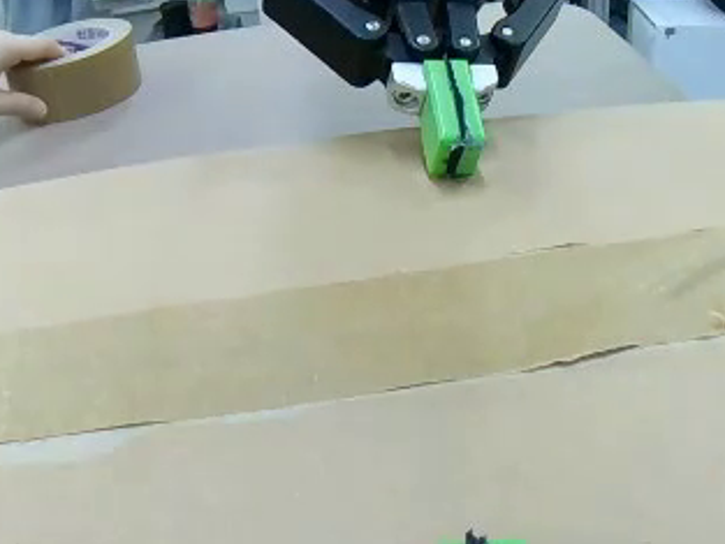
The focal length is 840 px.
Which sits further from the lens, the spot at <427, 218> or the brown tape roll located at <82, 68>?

The brown tape roll located at <82, 68> lies farther out.

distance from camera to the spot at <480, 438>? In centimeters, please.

Roughly 19.4 cm from the viewpoint.

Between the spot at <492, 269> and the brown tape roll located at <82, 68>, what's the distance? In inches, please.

I'd say 18.8 in.

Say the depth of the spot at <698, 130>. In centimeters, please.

31.9 cm.

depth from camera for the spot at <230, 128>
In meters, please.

0.596 m from the camera.

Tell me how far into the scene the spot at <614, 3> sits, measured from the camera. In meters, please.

Roughly 2.111 m from the viewpoint.

